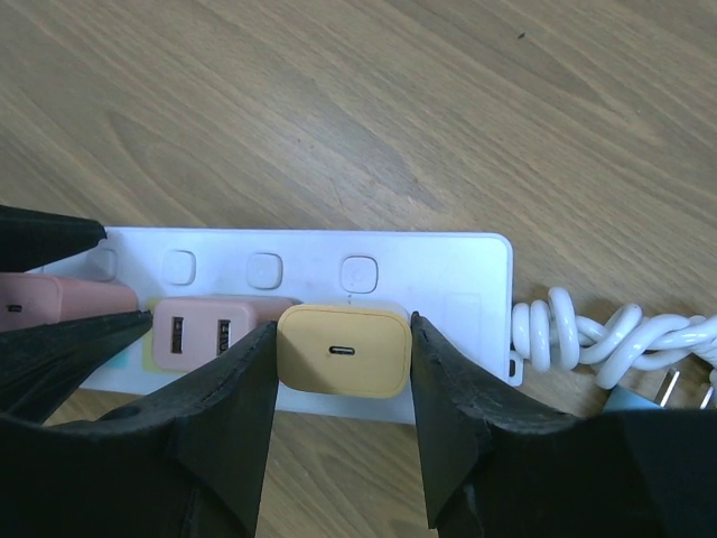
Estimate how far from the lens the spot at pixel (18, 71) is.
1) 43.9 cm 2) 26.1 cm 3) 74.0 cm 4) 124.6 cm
2) 26.1 cm
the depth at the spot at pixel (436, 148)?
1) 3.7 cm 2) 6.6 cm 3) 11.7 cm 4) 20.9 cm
4) 20.9 cm
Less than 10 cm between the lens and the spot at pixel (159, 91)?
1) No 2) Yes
1) No
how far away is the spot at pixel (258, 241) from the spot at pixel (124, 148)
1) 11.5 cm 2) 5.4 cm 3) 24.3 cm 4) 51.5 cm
1) 11.5 cm
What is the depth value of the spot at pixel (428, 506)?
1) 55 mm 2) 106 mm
2) 106 mm
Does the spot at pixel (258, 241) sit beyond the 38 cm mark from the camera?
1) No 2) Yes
1) No
